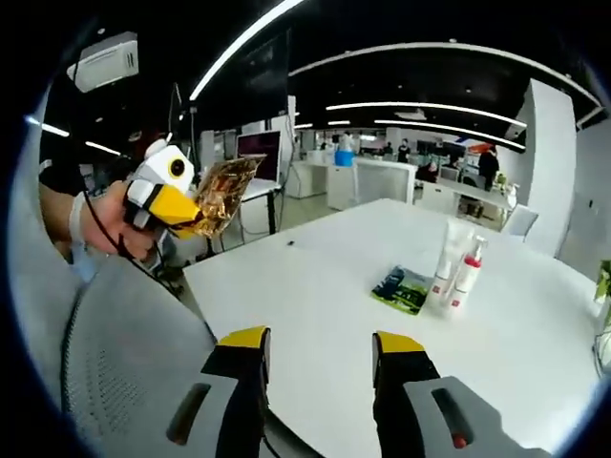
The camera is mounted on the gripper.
| measured depth of the point at (x=373, y=293) | 0.412 m |
| camera-to-point at (x=274, y=392) distance | 0.216 m |
| larger camera distance the point at (x=267, y=75) or the point at (x=165, y=210) | The point at (x=267, y=75) |
| the point at (x=267, y=75) → the point at (x=245, y=308) length | 0.752 m |
| sensor-to-point at (x=452, y=208) distance | 2.028 m |
| depth reading for the point at (x=245, y=308) | 0.369 m |
| depth reading for the point at (x=297, y=320) | 0.351 m |
| the point at (x=297, y=320) to the point at (x=452, y=208) straight line | 2.419 m |
